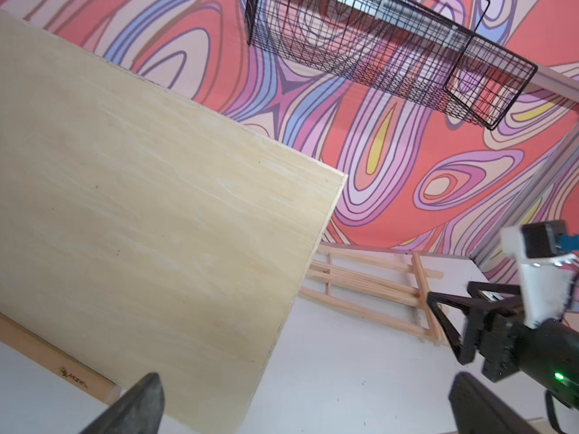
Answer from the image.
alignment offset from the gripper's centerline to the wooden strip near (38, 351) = 297 millimeters to the left / 178 millimeters down
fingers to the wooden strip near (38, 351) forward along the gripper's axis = 169 millimeters
